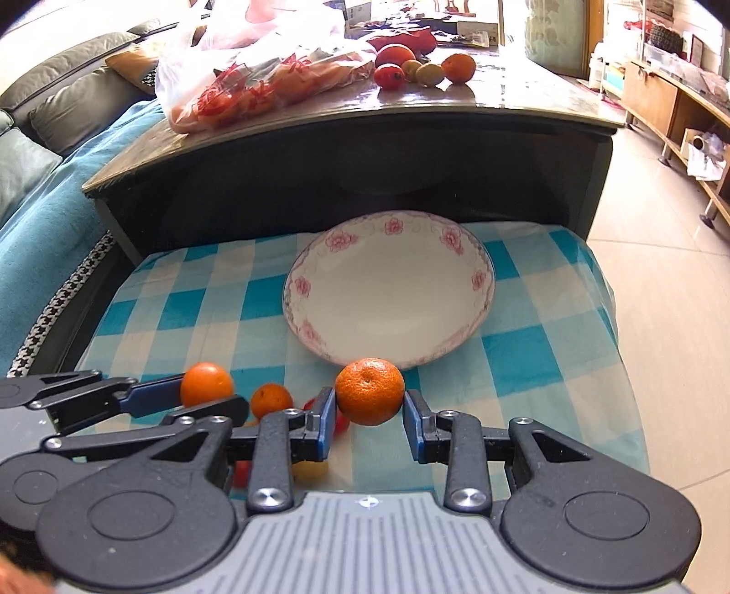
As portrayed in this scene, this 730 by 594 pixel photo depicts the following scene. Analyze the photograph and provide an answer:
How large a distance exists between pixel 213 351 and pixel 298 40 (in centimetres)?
34.6

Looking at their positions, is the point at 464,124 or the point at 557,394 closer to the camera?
the point at 557,394

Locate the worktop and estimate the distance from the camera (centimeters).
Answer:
(502, 105), 23.0 centimeters

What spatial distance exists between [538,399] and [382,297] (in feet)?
0.53

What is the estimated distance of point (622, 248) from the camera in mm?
660

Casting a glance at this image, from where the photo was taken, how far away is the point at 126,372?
302 mm

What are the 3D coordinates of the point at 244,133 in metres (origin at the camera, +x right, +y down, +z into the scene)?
(-0.115, -0.173, 0.270)

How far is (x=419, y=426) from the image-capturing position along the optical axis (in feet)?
0.34

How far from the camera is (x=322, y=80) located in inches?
11.38

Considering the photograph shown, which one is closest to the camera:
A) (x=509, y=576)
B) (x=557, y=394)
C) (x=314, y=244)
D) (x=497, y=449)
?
(x=509, y=576)

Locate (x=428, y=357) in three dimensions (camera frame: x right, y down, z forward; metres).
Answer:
(0.041, 0.027, 0.229)

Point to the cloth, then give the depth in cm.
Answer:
[205,302], 35.1 cm

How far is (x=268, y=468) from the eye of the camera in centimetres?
6.7

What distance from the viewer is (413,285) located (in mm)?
310

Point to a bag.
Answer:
(256, 69)

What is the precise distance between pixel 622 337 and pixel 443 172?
1.685ft

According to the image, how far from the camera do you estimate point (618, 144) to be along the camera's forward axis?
1014 millimetres

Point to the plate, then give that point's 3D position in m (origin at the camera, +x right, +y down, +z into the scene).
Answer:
[390, 293], at (0.021, -0.023, 0.310)

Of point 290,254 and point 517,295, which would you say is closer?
point 517,295

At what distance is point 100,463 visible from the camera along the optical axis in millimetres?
73

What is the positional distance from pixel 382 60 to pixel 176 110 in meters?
0.23
